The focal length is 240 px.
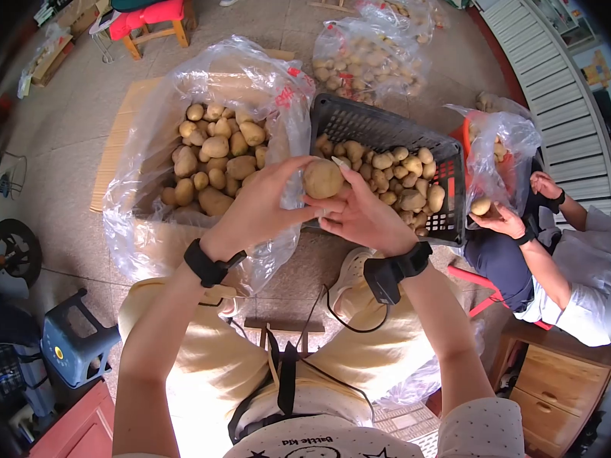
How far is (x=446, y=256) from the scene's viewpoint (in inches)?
34.63

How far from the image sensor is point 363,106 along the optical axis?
1.775ft

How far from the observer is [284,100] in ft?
1.489

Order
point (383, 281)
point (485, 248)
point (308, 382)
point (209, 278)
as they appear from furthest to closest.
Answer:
point (485, 248)
point (308, 382)
point (383, 281)
point (209, 278)

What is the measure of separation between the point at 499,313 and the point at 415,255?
1306 millimetres

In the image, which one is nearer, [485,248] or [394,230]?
[394,230]

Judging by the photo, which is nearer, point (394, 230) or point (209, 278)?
point (209, 278)

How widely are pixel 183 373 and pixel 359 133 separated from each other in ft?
2.451

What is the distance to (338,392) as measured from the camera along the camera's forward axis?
380 mm

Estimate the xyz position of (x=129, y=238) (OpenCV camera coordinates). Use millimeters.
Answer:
(-409, 15, 436)

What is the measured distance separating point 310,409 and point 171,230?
431mm

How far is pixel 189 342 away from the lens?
0.942ft

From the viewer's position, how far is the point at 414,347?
33.6 centimetres

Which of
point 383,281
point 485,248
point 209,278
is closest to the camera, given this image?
point 209,278

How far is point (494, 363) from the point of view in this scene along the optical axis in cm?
95.6

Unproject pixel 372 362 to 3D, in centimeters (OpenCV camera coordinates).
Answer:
(12.6, 25.0, 37.9)

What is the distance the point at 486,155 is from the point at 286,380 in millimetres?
813

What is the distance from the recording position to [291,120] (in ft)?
1.518

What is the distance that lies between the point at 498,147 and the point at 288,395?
3.577ft

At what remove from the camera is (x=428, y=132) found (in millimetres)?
590

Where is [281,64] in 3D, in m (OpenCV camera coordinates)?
(-0.057, -0.392, 0.457)

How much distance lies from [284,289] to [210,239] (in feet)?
1.843
